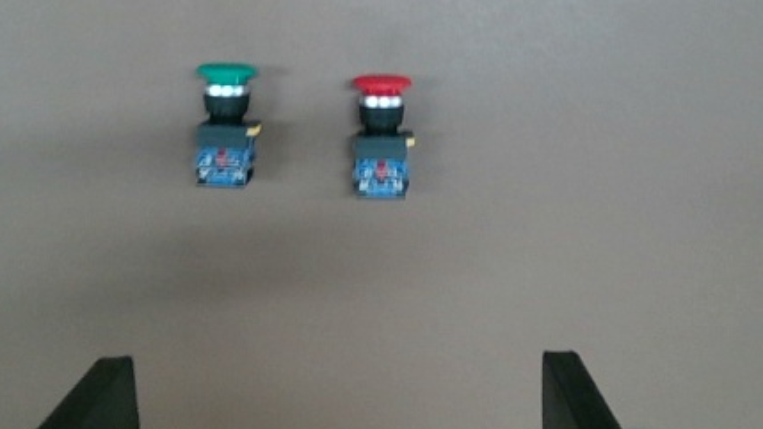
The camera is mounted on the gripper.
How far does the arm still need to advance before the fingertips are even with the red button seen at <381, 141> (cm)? ~28.0 cm
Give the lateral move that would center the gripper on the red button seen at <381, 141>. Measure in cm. 1.1 cm to the right
